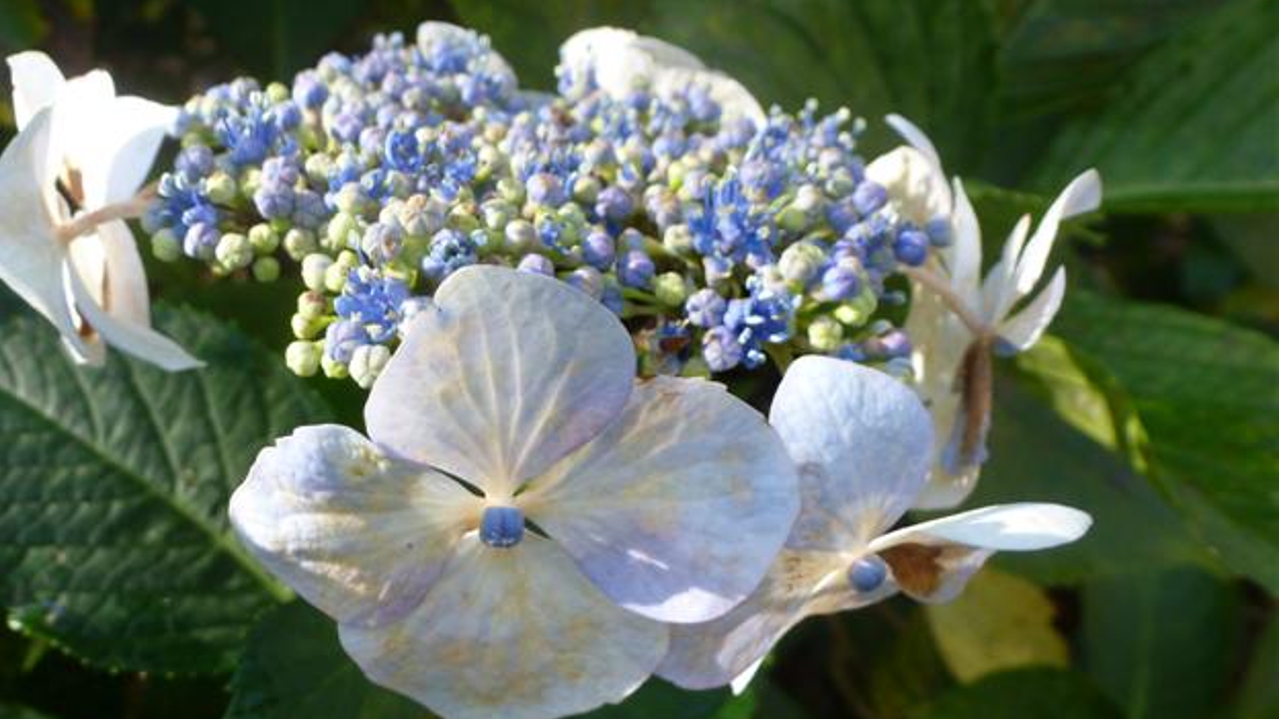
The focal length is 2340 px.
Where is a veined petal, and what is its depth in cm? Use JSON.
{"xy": [509, 642], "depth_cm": 19.5}
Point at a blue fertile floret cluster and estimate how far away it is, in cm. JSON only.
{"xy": [542, 207], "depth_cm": 20.0}
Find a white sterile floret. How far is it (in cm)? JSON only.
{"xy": [521, 509], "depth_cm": 19.3}
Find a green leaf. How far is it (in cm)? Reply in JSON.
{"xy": [107, 486], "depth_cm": 25.1}
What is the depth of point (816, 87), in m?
0.303
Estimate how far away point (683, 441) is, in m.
0.190
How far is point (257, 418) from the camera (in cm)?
25.2
